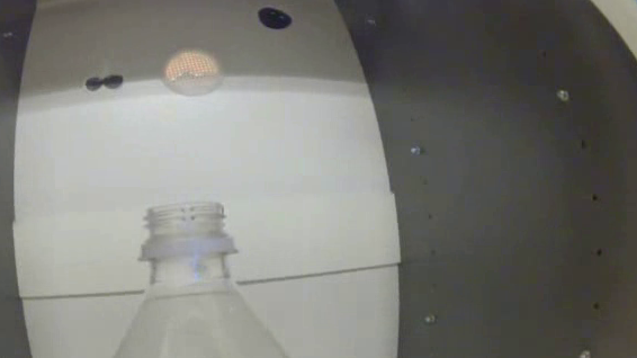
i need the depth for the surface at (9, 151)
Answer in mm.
Looks like 241 mm.
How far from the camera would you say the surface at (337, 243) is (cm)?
It's about 34.8 cm away.
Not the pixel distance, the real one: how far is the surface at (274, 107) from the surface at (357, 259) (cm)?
Looks like 19.0 cm.
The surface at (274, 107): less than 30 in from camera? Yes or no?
Yes.
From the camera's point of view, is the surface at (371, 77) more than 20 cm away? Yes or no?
Yes.
